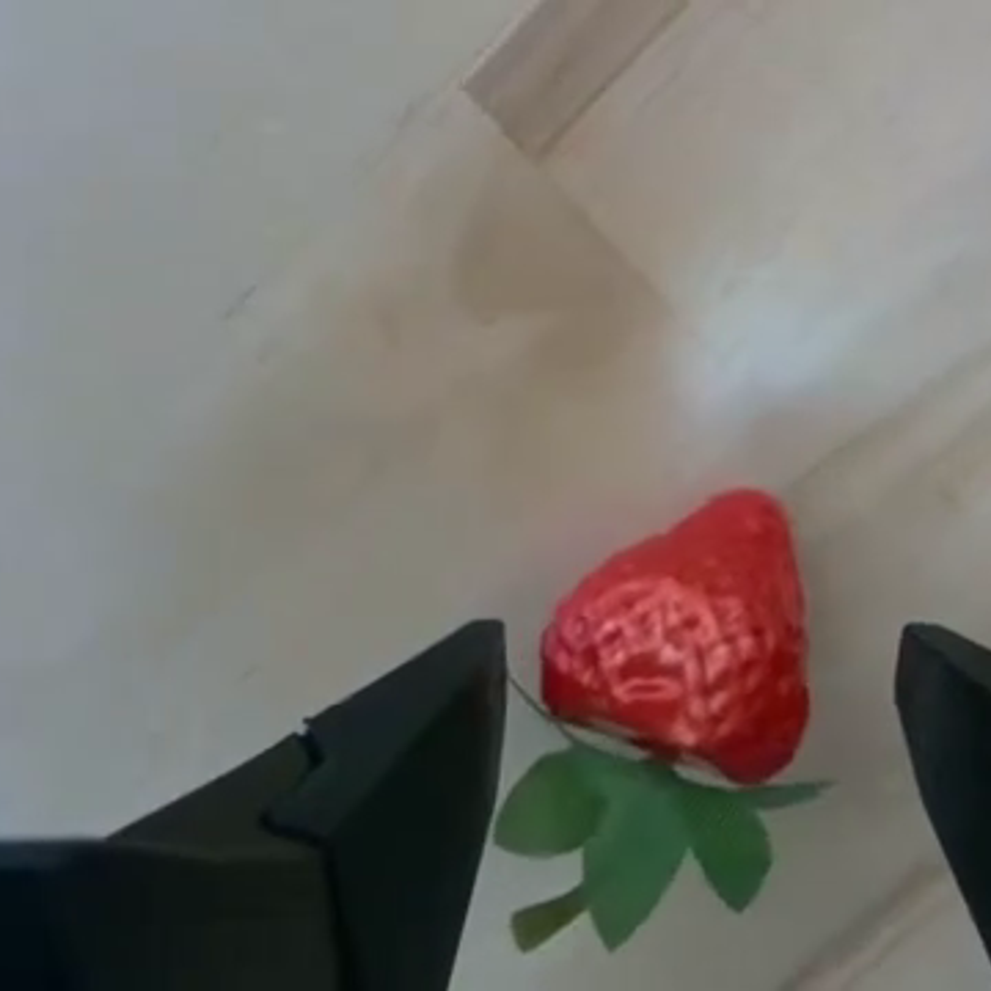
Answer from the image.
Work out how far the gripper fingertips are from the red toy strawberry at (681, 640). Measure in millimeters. The Euclidean distance from the gripper fingertips to the red toy strawberry at (681, 640) is 13mm.
